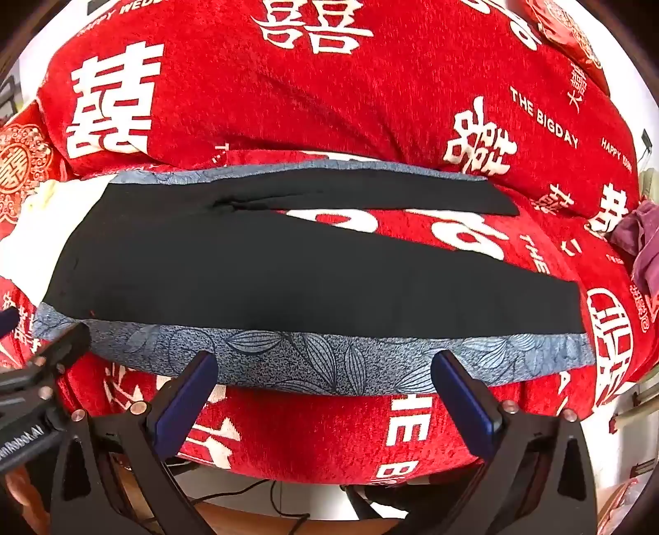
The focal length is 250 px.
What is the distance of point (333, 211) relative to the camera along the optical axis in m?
0.337

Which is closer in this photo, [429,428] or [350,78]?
[429,428]

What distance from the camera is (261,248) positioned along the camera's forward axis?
265 millimetres

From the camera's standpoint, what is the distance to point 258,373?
0.639ft

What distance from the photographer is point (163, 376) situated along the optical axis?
0.656ft

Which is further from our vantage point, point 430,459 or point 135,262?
point 135,262

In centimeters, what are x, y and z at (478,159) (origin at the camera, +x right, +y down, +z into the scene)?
(35.0, -27.3, 44.4)

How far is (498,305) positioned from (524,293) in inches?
2.52

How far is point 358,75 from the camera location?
1.181 ft

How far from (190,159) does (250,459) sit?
22.34 inches

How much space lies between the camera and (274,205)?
1.049ft

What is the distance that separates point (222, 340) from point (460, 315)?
229 mm

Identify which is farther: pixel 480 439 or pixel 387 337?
pixel 387 337

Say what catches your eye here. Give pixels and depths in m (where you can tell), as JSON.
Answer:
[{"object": "purple garment", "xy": [643, 243]}, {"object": "blue leaf-patterned band", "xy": [313, 362]}, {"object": "red blanket", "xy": [288, 103], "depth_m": 0.399}, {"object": "pants", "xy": [288, 268], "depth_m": 0.253}]

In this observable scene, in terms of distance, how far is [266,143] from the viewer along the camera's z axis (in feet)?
1.502

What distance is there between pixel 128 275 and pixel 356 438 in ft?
0.989

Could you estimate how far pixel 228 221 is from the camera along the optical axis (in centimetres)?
28.5

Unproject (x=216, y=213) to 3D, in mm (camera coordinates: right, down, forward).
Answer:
(-136, -84, 291)
